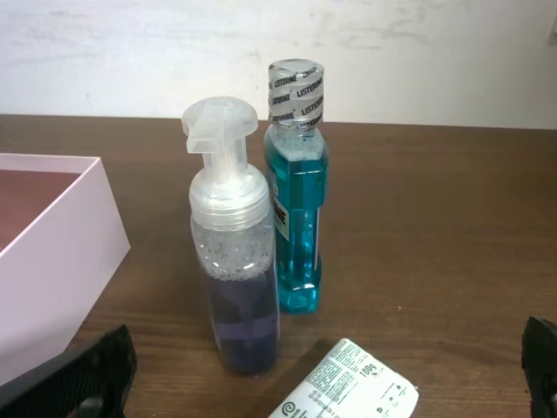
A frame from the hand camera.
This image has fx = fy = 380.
Would pushing the white packet at 352,388 toward the foam pump bottle at 230,202 send it rightward in this image?
no
Suppose the camera were aimed squarely at the foam pump bottle at 230,202. Which way, left or right, should it pan to center the white packet at 352,388?
right
